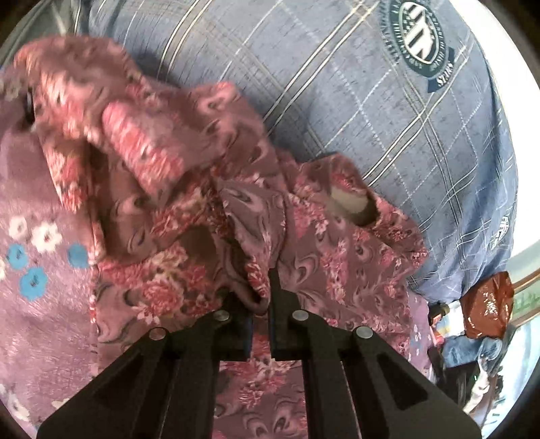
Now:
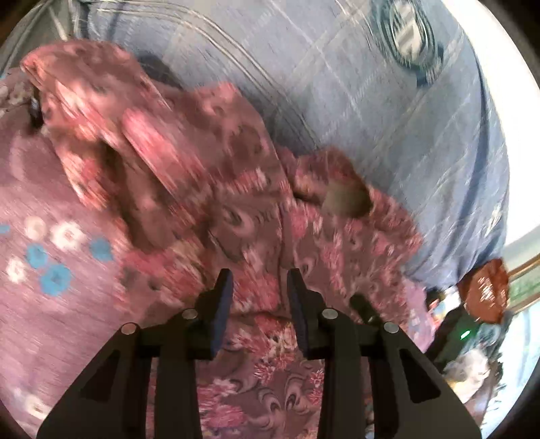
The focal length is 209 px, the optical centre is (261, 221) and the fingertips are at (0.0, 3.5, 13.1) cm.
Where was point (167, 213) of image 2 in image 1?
[148, 219]
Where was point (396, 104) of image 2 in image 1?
[406, 109]
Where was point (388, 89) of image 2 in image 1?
[398, 93]
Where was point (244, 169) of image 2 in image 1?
[240, 173]
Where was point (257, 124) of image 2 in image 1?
[256, 125]
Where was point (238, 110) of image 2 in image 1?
[235, 110]
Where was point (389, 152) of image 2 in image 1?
[398, 161]
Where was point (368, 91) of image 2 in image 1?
[377, 94]
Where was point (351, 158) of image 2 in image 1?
[358, 166]
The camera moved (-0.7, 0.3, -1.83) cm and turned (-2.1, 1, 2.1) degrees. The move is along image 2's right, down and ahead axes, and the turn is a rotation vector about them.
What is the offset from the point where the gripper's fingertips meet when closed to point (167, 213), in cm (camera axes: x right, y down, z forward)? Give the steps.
In image 1: (148, 219)
Lens distortion: too large to triangulate
Depth by eye ≈ 13.3 cm
Right of the camera ≈ -6.5 cm
Down from the camera ≈ -0.5 cm
Offset = (right, down, depth) − fingertips = (-6.5, -0.5, 13.3) − (0.0, 3.5, 13.1) = (-6.5, -4.0, 0.2) cm
Between the fingers? no
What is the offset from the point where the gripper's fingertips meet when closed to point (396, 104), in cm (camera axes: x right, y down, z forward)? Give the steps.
In image 1: (406, 109)
Lens distortion: too large to triangulate
Depth by eye ≈ 18.6 cm
Right of the camera ≈ 16.6 cm
Down from the camera ≈ -14.4 cm
Offset = (right, down, depth) − fingertips = (16.6, -14.4, 18.6) − (0.0, 3.5, 13.1) = (16.6, -17.9, 5.5) cm
Between the fingers? no
